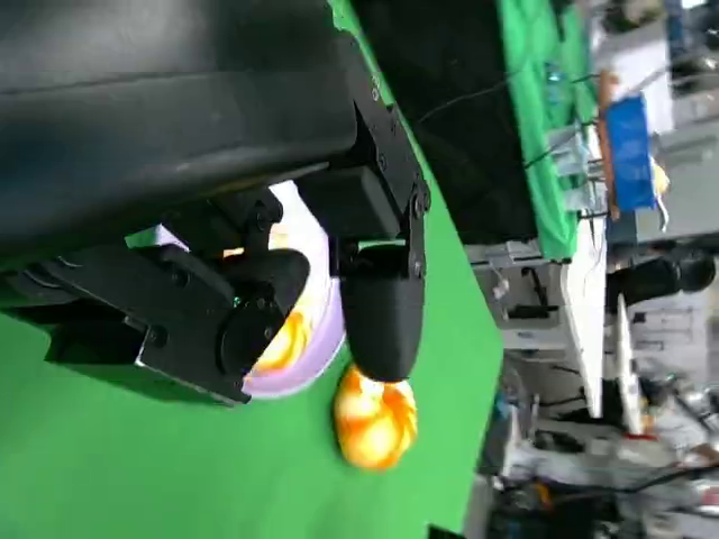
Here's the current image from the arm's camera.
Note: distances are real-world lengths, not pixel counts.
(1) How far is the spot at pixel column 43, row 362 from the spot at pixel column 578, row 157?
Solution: Straight-line distance, the spot at pixel column 43, row 362 to the spot at pixel column 578, row 157: 96.6 cm.
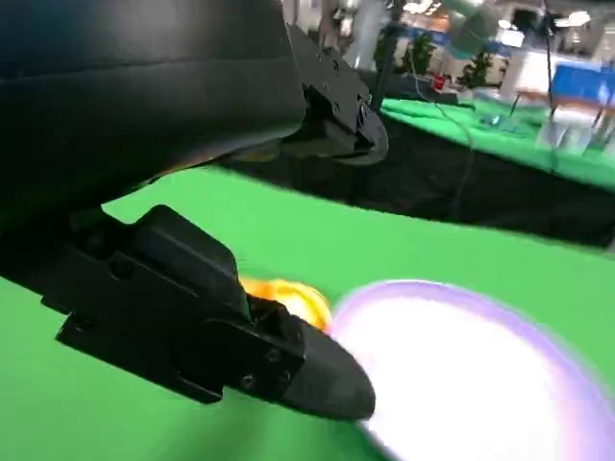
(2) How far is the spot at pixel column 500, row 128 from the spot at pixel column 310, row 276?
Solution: Straight-line distance, the spot at pixel column 500, row 128 to the spot at pixel column 310, row 276: 79.6 cm.
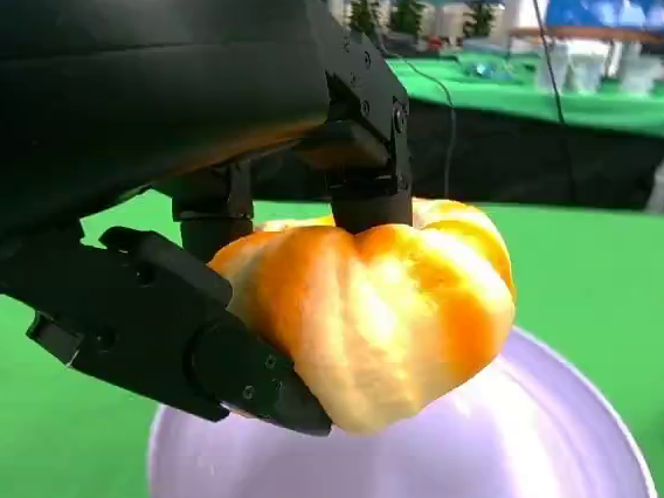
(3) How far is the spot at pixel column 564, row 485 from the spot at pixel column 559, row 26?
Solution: Straight-line distance, the spot at pixel column 564, row 485 to the spot at pixel column 559, row 26: 90.8 cm.
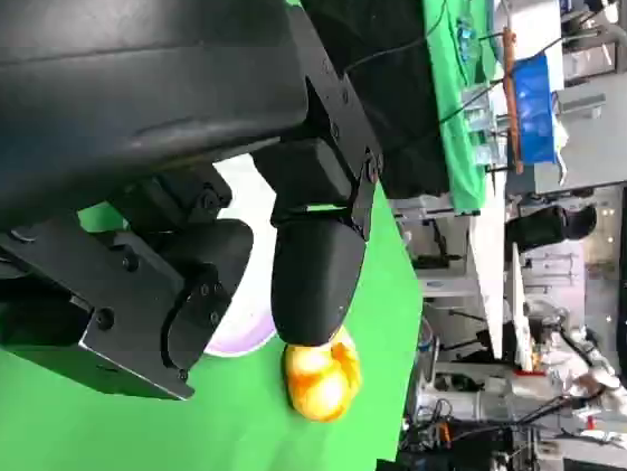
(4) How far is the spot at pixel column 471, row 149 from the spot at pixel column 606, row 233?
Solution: Straight-line distance, the spot at pixel column 471, row 149 to the spot at pixel column 606, row 233: 373.7 cm.
